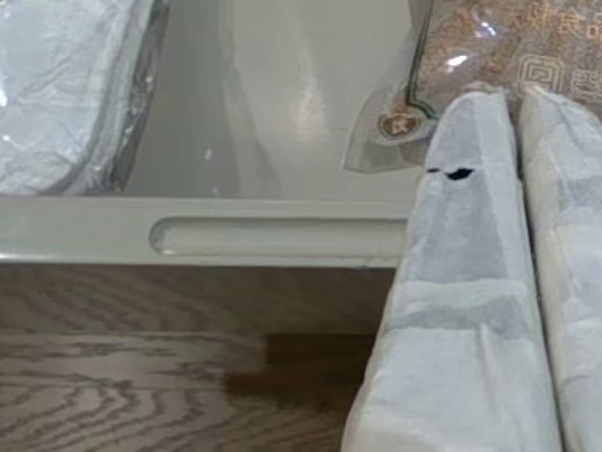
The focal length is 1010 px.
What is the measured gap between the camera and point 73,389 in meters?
0.93

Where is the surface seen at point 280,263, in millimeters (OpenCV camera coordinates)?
(-6, 11, 323)

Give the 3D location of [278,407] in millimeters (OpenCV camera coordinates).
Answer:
(-17, 157, 903)

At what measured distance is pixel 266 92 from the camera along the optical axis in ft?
1.82

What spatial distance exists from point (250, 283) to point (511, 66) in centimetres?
20.6

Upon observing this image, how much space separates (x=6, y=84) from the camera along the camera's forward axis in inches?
18.09

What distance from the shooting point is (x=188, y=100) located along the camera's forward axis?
55.7 cm

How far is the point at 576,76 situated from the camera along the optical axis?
19.18 inches

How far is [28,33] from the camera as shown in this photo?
0.48m

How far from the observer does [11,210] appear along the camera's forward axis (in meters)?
0.33

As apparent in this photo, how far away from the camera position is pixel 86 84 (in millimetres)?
467

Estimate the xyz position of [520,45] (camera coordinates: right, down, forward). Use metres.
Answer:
(0.109, -0.089, 0.493)

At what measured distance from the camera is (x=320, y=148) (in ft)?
1.79
